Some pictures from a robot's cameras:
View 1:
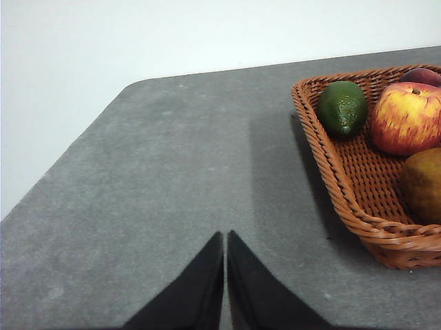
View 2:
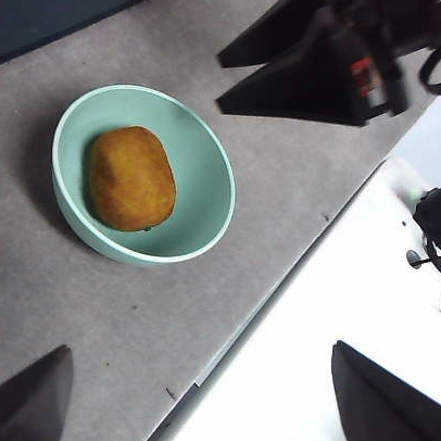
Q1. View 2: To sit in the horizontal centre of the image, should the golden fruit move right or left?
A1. Right

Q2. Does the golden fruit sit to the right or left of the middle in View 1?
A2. Right

